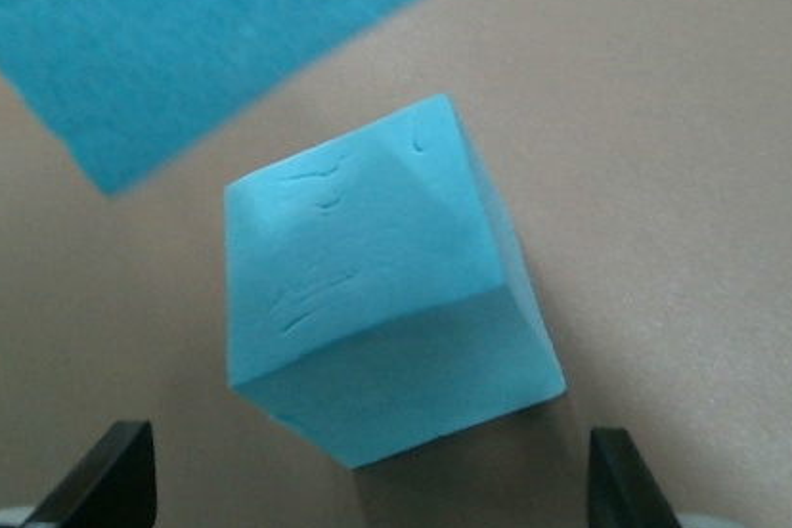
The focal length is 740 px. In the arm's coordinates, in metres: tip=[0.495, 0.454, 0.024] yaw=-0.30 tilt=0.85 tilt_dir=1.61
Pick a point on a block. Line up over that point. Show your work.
Block: pixel (387, 331)
Spot straight below the gripper: (434, 485)
Offset right in the picture: about 0.011 m (measured parallel to the ground, though from here the point appears left of the landing spot)
Offset up in the picture: about 0.016 m
Picture right, in the arm's axes = (cos(yaw), sin(yaw)) = (cos(-0.30), sin(-0.30)) = (0.955, -0.296)
Picture up, in the arm's axes = (-sin(yaw), cos(yaw)) = (0.296, 0.955)
Move = offset right * picture right + offset up * picture up = 0.011 * (0.955, -0.296) + 0.016 * (0.296, 0.955) = (0.015, 0.012) m
Goal = tip + move = (0.495, 0.454) + (0.015, 0.012) = (0.510, 0.466) m
Length of the move = sqrt(0.015^2 + 0.012^2) = 0.019 m
Lined up before moving (within 0.02 m)? 0.019 < 0.02, so yes
